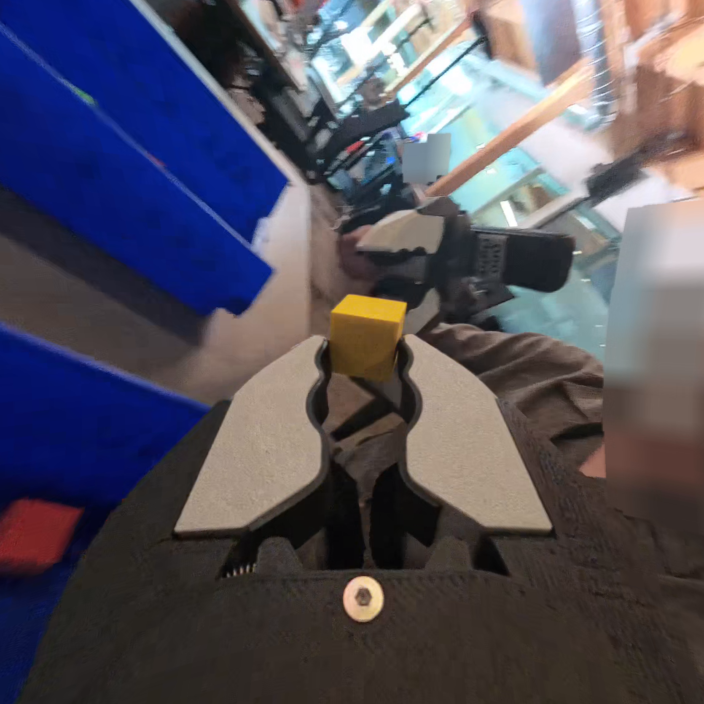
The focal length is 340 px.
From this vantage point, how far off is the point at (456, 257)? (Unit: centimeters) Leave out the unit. 28.8
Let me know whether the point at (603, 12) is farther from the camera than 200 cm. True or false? true
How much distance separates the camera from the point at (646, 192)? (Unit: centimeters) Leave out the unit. 354.8
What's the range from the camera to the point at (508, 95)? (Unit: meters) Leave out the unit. 4.837
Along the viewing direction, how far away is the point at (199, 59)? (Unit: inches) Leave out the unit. 64.1
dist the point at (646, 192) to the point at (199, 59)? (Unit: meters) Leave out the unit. 4.306
